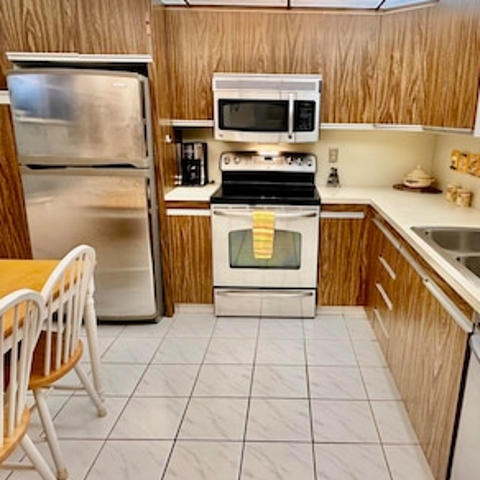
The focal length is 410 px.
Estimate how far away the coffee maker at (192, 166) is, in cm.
325.0
